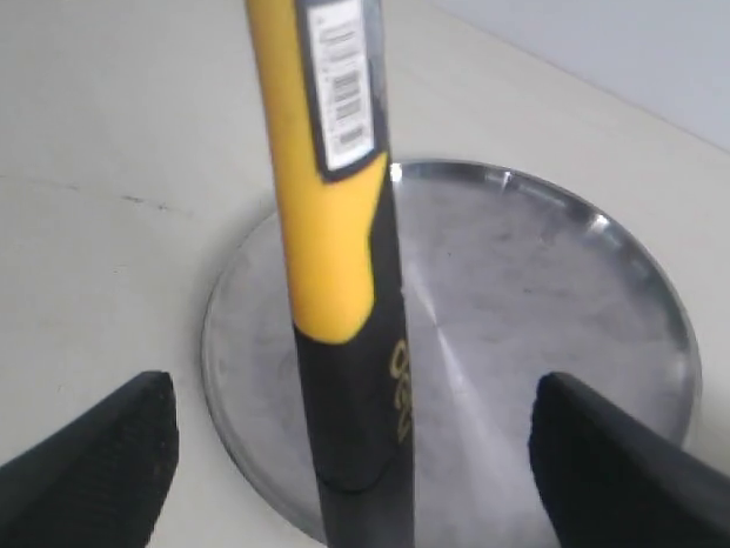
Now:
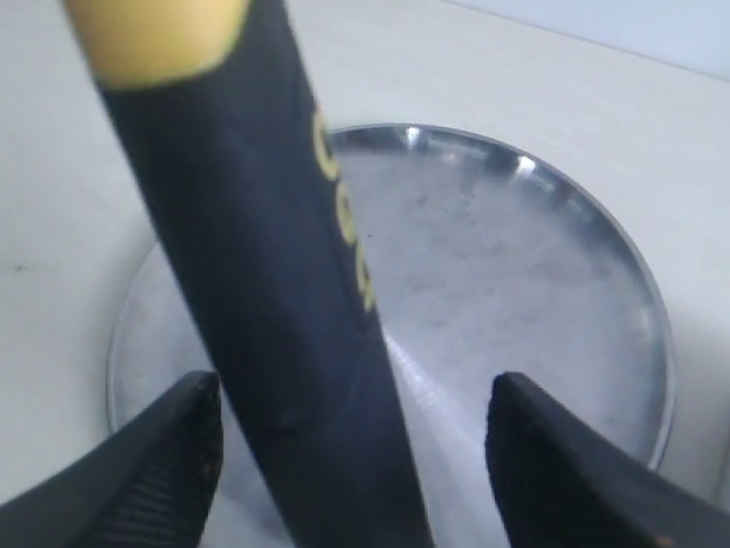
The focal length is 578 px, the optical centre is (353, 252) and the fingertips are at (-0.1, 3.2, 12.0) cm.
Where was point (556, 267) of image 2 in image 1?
[611, 321]
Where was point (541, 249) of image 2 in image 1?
[601, 303]
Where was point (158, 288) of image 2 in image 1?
[264, 251]
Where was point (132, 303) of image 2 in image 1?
[241, 254]
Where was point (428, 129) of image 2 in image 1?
[522, 176]
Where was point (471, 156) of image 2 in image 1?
[555, 207]
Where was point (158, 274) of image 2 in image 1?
[267, 241]
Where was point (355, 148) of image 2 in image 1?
[453, 178]
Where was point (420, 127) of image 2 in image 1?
[515, 173]
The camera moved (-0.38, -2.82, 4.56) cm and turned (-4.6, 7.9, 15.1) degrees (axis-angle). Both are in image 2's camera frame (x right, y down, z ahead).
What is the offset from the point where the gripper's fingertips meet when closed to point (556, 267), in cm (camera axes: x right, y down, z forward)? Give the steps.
Match in image 1: (611, 321)
Lens distortion: small
Corrected for the turn = (611, 321) rotated by (4.6, -7.9, -15.1) degrees = (523, 217)
Disparity in y = 217 - 267 = -50 px
Pixels from centre = 217 - 252 = -35 px
Depth = (focal length × move down - pixels from centre × move ahead) / disparity = (578 × (-2.82) - (-35) × 4.56) / (-50) = (-1629.96 - (-159.6)) / (-50) = -1470.36 / (-50) = 29.4 cm
Right of the camera = (x - centre x) × depth / focal length = (556 - 353) × 29.4 / 578 = 10.3 cm
Down from the camera = (y - centre y) × depth / focal length = (267 - 252) × 29.4 / 578 = 0.8 cm
From the fingertips = (right, down, depth) - fingertips = (10.3, 0.8, 29.4) - (-0.1, 3.2, 12.0) = (10.4, -2.4, 17.4) cm
If I closed now, would that point be between the fingertips? no
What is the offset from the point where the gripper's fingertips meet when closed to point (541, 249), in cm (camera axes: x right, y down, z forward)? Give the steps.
Match in image 1: (601, 303)
Lens distortion: small
Corrected for the turn = (601, 303) rotated by (4.6, -7.9, -15.1) degrees = (511, 203)
Disparity in y = 203 - 249 = -46 px
Pixels from centre = 203 - 252 = -49 px
Depth = (focal length × move down - pixels from centre × move ahead) / disparity = (578 × (-2.82) - (-49) × 4.56) / (-46) = (-1629.96 - (-223.44)) / (-46) = -1406.52 / (-46) = 30.6 cm
Right of the camera = (x - centre x) × depth / focal length = (541 - 353) × 30.6 / 578 = 10.0 cm
Down from the camera = (y - centre y) × depth / focal length = (249 - 252) × 30.6 / 578 = -0.2 cm
From the fingertips = (right, down, depth) - fingertips = (10.0, -0.2, 30.6) - (-0.1, 3.2, 12.0) = (10.1, -3.4, 18.6) cm
If I closed now, would that point be between the fingertips? no
